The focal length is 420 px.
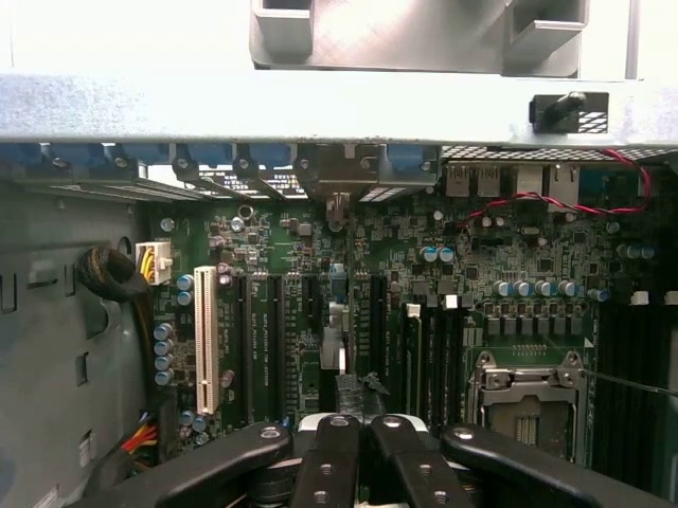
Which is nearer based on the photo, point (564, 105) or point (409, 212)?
point (564, 105)

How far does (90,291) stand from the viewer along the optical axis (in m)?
0.19

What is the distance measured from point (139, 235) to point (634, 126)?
0.780 ft

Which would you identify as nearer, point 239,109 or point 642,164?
point 239,109

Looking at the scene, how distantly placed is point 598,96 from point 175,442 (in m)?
0.26

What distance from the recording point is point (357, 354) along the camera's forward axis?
255 millimetres

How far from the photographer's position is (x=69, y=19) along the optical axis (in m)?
0.26

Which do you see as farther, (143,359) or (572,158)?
(143,359)

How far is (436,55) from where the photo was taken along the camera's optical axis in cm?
26.3

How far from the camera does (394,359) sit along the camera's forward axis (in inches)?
10.04

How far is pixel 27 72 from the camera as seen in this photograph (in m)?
0.10

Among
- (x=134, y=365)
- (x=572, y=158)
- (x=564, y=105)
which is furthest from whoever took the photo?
(x=134, y=365)

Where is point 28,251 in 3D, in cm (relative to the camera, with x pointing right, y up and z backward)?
(-11.8, 0.3, -15.7)

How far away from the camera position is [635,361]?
0.26m

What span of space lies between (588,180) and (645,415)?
0.508 feet

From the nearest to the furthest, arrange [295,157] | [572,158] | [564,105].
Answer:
[564,105]
[295,157]
[572,158]

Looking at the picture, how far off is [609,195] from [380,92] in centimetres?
21.8

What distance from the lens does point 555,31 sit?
8.88 inches

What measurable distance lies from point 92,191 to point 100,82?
0.275 ft

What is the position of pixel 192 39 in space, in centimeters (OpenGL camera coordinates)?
(-9.2, 13.8, -26.0)

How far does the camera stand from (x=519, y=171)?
22.3cm

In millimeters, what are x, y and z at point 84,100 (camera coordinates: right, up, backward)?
(-60, 37, -97)

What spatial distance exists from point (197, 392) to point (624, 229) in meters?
0.28
